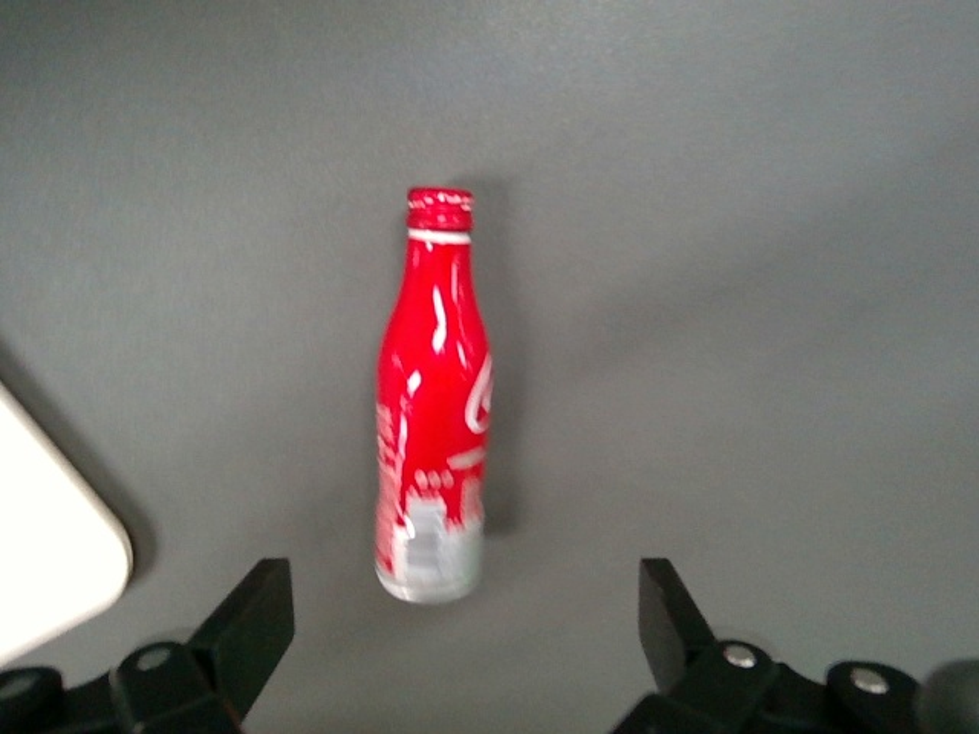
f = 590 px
physical length of the coke bottle: 17.7 cm
the coke bottle est. width: 4.7 cm
which nearer the coke bottle or the pale tray: the coke bottle
